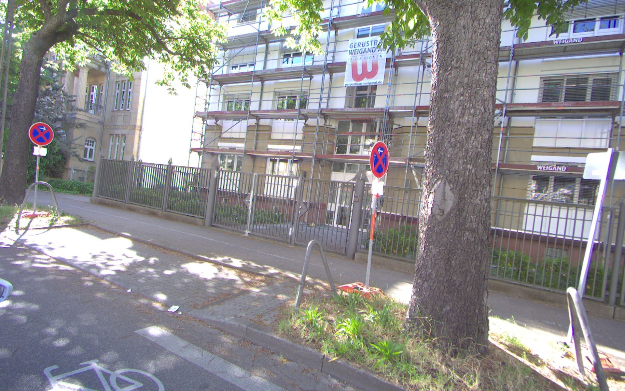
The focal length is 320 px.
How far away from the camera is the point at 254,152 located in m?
16.4

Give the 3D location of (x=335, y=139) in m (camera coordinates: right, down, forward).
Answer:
(1.08, -3.09, 16.03)

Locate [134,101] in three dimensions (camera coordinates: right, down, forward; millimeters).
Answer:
(-13300, -7310, 23760)

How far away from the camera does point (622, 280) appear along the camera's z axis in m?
6.29

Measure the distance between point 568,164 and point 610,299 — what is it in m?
5.67

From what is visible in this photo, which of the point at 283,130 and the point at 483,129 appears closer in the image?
the point at 483,129

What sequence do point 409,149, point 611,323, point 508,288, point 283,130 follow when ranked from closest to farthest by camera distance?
1. point 611,323
2. point 508,288
3. point 409,149
4. point 283,130

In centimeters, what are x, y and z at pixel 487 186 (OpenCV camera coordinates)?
(172, -17, 317)

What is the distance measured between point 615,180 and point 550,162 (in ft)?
29.3

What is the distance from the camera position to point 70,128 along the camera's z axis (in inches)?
954

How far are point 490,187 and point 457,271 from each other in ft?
2.83

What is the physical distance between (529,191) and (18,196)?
54.5 ft

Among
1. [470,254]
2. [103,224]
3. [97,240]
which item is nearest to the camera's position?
[470,254]

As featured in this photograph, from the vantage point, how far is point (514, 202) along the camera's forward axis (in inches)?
267

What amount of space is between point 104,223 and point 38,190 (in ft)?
41.7

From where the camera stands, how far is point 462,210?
3166mm

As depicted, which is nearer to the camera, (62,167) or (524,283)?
(524,283)

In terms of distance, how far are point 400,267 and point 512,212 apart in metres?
2.65

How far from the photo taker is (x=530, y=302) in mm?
6257

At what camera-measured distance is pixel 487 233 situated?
320cm

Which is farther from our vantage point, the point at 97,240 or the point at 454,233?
the point at 97,240

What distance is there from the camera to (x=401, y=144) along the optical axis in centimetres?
1395

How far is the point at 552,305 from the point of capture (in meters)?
6.27
